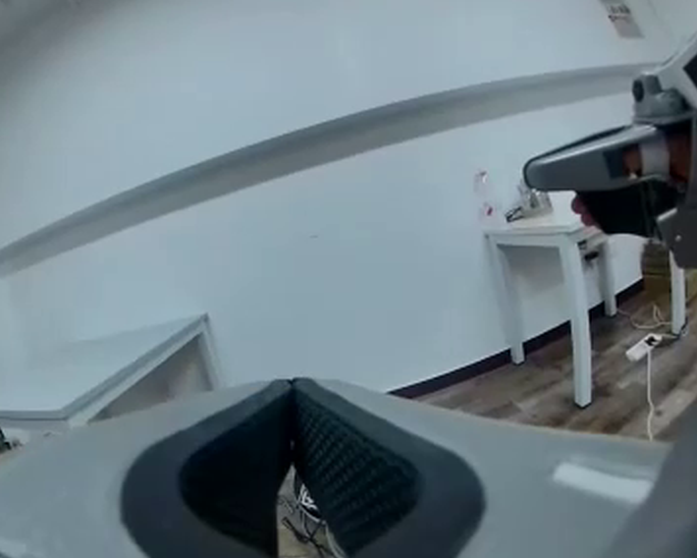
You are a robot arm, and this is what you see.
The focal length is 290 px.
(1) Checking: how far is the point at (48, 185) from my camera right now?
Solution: 44.1 in
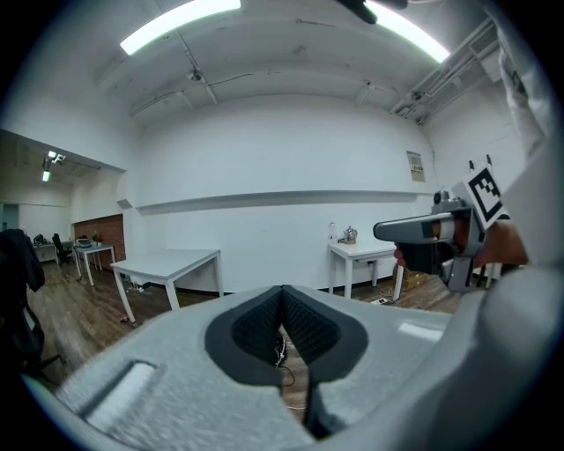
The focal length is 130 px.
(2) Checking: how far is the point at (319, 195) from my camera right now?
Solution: 70.4 in
